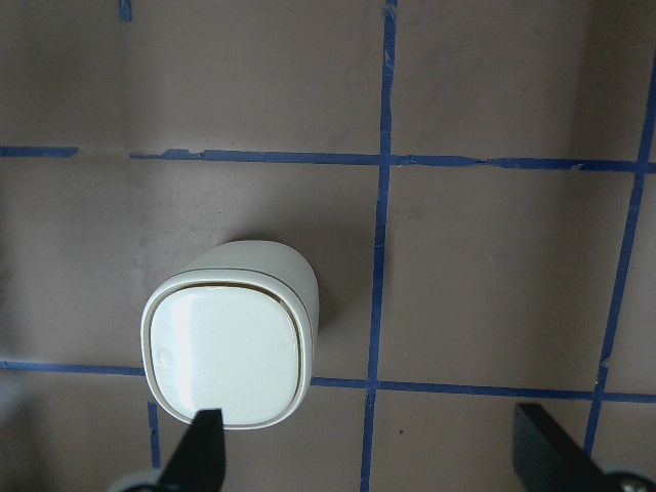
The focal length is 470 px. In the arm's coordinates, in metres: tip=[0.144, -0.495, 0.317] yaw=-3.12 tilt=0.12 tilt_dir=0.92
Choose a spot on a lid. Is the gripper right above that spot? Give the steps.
Lid: at (223, 340)
Going straight down, the gripper lands at: (366, 245)
Offset right in the picture ≈ -0.107 m
Offset up in the picture ≈ -0.048 m
Picture right, in the arm's axes = (cos(yaw), sin(yaw)) = (cos(-3.12), sin(-3.12)) = (-1.000, -0.022)
Picture up, in the arm's axes = (-sin(yaw), cos(yaw)) = (0.022, -1.000)
Move = offset right × picture right + offset up × picture up = -0.107 × (-1.000, -0.022) + (-0.048) × (0.022, -1.000) = (0.106, 0.050) m
New position = tip + move = (0.144, -0.495) + (0.106, 0.050) = (0.250, -0.445) m
Length of the move = √(0.106² + 0.050²) = 0.117 m
Lined up (within 0.02 m)? 0.117 ≥ 0.02, so no
